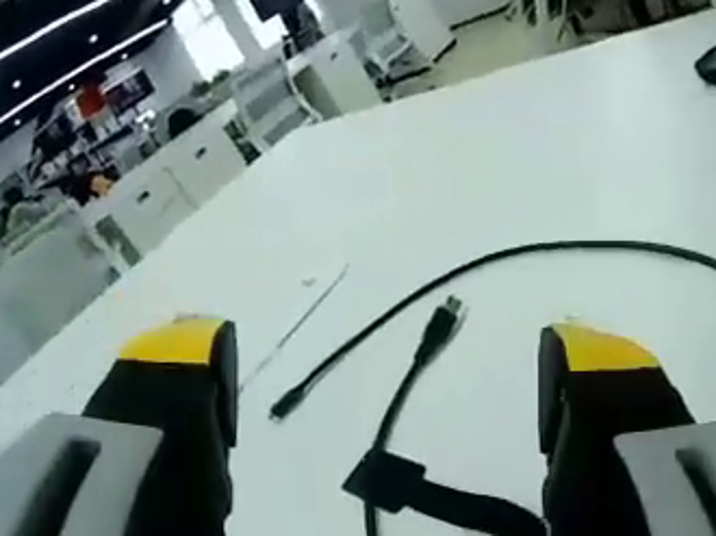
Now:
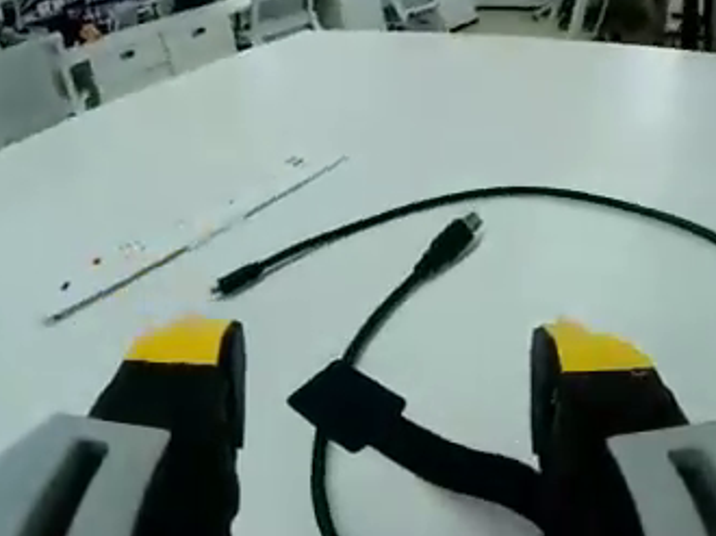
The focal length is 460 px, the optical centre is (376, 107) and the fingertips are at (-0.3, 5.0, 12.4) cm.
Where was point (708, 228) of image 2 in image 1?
[683, 248]
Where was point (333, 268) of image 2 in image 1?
[352, 376]
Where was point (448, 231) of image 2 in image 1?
[433, 319]
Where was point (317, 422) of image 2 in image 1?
[363, 496]
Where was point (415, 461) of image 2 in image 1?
[439, 510]
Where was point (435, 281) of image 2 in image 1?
[433, 364]
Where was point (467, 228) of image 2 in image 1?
[449, 313]
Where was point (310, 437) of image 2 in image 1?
[361, 510]
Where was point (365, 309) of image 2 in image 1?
[384, 402]
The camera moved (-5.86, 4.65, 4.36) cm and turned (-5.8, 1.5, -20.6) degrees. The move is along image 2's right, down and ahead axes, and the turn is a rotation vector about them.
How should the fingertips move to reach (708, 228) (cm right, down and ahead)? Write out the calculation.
Match in image 1: (683, 248)
Lens distortion: too large to triangulate
Depth by eye: about 21.6 cm
Right of the camera: about 19.9 cm
Down from the camera: about 7.3 cm
Offset = (right, down, depth) - fingertips = (19.9, 7.3, 21.6) - (-0.3, 5.0, 12.4) = (20.2, 2.3, 9.2) cm
Is that point where the fingertips would close? no
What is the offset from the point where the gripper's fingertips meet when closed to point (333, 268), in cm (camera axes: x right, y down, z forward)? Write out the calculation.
Match in image 1: (352, 376)
Lens distortion: too large to triangulate
Depth by eye: about 26.8 cm
Right of the camera: about -2.7 cm
Down from the camera: about 9.8 cm
Offset = (right, down, depth) - fingertips = (-2.7, 9.8, 26.8) - (-0.3, 5.0, 12.4) = (-2.4, 4.8, 14.4) cm
Is that point where the fingertips would close? no
